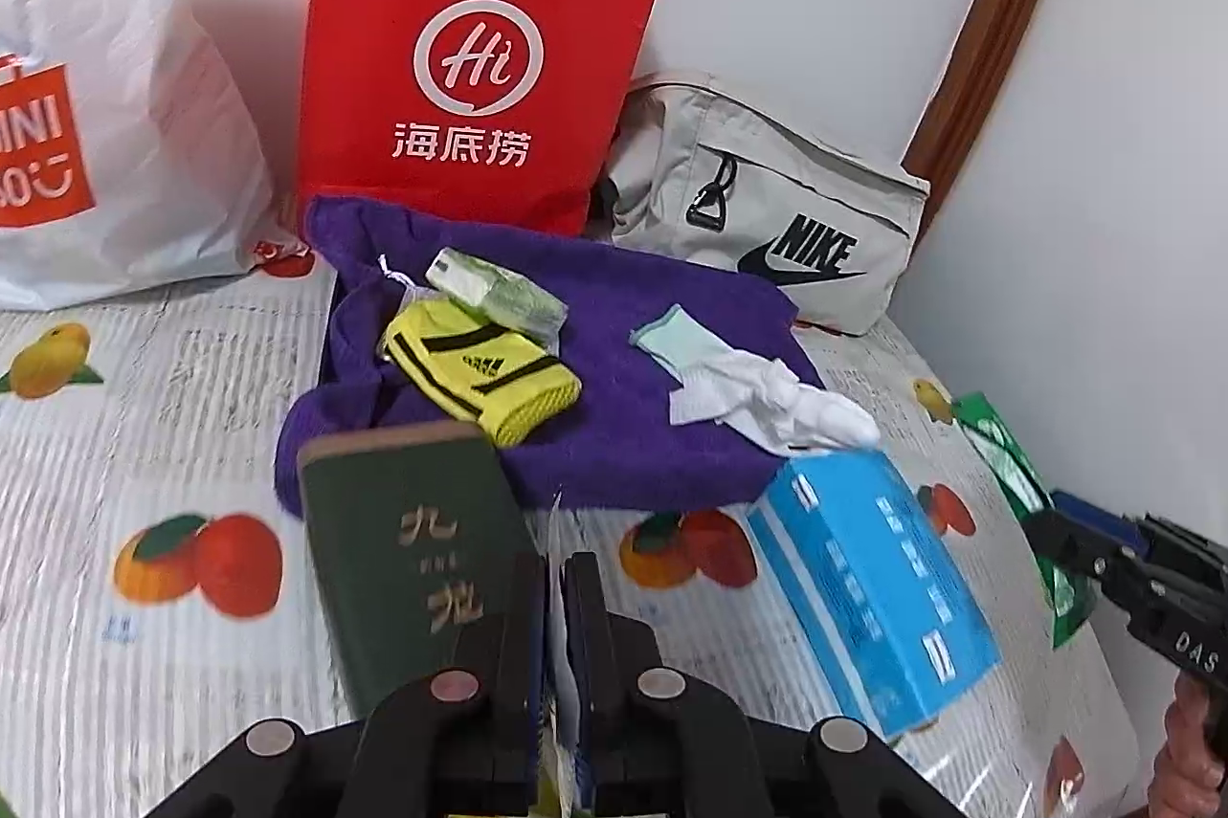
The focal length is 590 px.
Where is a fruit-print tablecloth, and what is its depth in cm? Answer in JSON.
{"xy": [81, 483], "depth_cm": 22.7}
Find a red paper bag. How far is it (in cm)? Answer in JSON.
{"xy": [473, 53], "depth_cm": 32.7}
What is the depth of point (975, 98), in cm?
52.3
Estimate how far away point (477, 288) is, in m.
0.306
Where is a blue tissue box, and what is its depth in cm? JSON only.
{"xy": [877, 586], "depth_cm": 24.6}
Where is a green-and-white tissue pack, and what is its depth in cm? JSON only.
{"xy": [497, 292], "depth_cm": 30.8}
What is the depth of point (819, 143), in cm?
43.9
